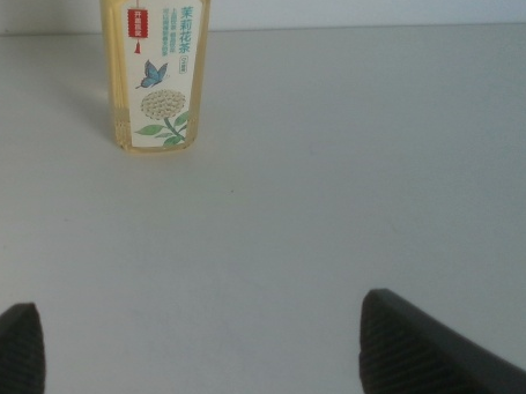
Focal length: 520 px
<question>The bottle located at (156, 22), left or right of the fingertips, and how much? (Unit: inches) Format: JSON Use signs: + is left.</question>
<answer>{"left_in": 0.8}</answer>
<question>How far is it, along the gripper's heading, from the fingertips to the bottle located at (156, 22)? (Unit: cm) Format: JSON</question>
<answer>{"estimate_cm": 19.9}</answer>
